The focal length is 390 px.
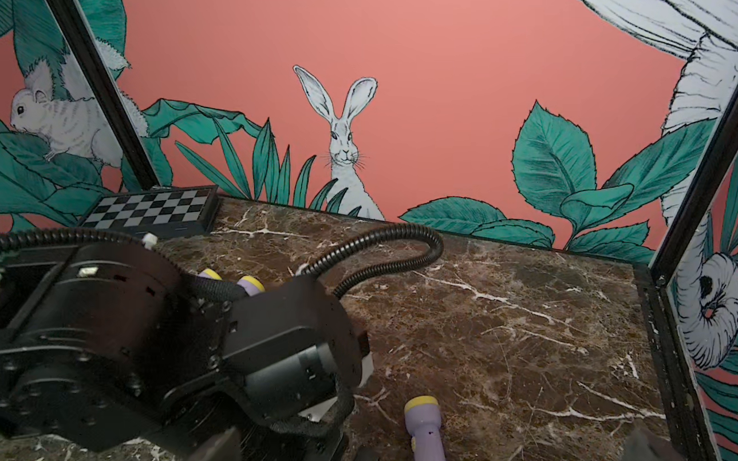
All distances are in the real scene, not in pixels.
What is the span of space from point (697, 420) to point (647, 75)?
1.632 feet

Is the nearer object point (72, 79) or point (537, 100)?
point (537, 100)

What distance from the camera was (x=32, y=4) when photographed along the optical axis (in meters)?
0.822

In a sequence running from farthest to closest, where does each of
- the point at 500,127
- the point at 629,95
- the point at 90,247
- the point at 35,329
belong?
the point at 500,127 → the point at 629,95 → the point at 90,247 → the point at 35,329

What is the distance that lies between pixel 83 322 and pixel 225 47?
0.723 metres

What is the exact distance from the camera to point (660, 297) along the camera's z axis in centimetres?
67.4

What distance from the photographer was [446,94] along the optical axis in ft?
2.258

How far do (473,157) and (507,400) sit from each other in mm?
417

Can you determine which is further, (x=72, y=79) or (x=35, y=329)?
(x=72, y=79)

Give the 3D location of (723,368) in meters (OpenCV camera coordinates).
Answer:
(0.508, 0.185, 0.475)

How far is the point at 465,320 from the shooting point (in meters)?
0.629

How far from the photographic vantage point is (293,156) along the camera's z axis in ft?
2.904

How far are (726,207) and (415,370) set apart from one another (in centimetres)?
54.6

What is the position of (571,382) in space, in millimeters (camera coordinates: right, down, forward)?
(298, 208, 523)

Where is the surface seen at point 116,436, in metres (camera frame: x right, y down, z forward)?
(-0.117, 0.091, 0.204)

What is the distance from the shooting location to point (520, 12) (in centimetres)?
57.4

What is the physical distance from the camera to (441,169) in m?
0.774

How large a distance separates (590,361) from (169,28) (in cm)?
94.7

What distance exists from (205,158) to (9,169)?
32.0 cm

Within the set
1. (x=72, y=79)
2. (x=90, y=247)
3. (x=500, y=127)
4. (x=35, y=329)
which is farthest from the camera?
(x=72, y=79)

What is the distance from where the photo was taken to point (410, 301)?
67.4 cm

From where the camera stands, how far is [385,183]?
2.759 feet

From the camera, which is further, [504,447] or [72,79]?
[72,79]
